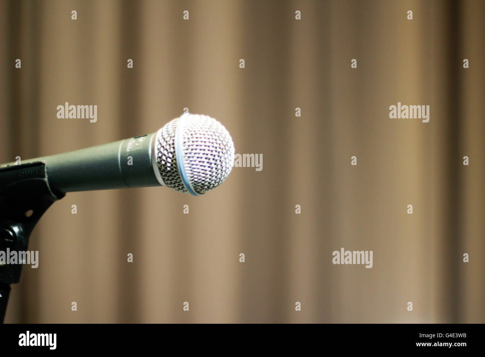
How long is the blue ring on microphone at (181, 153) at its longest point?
roughly 4.8 centimetres
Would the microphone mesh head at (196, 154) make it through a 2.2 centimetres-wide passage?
nope
